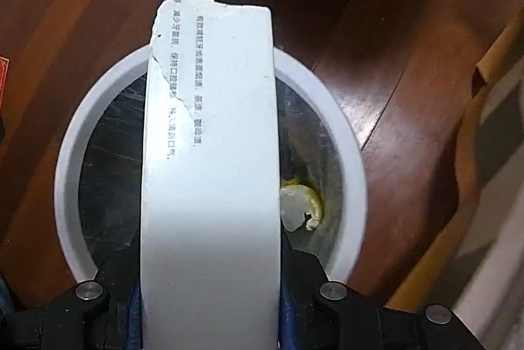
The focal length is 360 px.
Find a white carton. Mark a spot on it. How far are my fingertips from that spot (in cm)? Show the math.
Where the fingertips would meet: pixel (212, 229), depth ~ 12.9 cm
White carton: pixel (211, 157), depth ~ 9.3 cm
Forward = object depth - fingertip depth = 9.3 - 12.9 = -3.6 cm
Right of the fingertips ~ -0.1 cm
Down from the fingertips ~ -3.0 cm
Total distance = sqrt(forward**2 + right**2 + down**2) = sqrt((-3.6)**2 + (-0.1)**2 + (-3.0)**2) = 4.7 cm
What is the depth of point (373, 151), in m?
0.466
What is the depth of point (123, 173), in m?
0.349
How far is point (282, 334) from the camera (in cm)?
7.9
